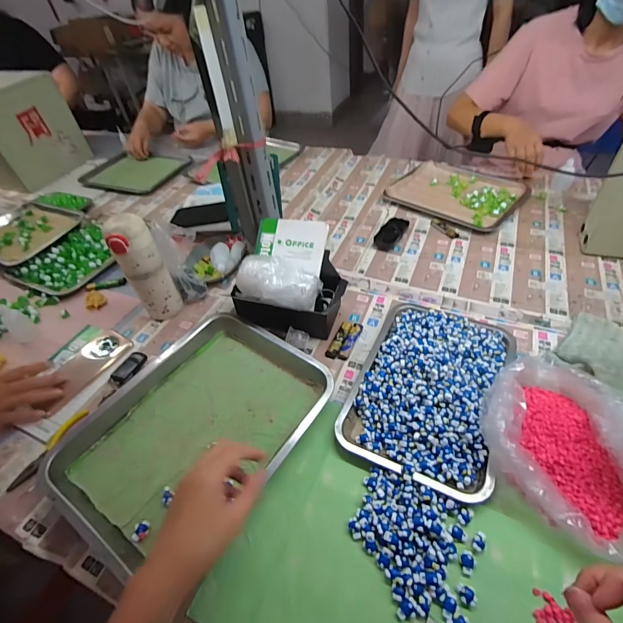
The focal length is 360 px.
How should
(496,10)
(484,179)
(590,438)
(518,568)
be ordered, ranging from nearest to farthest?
(518,568) → (590,438) → (484,179) → (496,10)

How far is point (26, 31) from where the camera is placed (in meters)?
1.969

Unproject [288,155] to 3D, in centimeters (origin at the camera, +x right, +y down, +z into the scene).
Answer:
(-8.1, -54.0, 123.0)

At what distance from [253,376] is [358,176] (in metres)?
0.781

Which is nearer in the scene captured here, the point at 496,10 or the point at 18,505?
the point at 18,505

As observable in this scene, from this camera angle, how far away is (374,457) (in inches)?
18.99

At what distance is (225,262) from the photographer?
0.775 metres

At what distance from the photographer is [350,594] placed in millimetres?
389

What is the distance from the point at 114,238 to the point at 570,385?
29.03 inches

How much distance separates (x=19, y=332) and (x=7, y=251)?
1.459 feet

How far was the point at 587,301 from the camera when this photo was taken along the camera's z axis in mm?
656

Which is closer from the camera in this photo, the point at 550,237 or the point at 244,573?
the point at 244,573

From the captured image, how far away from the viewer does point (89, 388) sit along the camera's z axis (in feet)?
2.004

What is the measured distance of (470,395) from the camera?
19.76 inches

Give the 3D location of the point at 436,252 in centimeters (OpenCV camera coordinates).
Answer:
(28.6, -13.5, 81.0)

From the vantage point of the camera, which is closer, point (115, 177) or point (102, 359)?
point (102, 359)

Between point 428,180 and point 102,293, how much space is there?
909 mm

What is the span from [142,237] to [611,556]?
739 millimetres

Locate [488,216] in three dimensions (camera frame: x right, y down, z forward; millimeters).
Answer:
(433, -232, 870)

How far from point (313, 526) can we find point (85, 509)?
0.969 feet

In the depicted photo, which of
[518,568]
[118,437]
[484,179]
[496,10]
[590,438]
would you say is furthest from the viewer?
[496,10]

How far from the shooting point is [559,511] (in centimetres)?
39.3

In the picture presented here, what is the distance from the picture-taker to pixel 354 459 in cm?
49.2
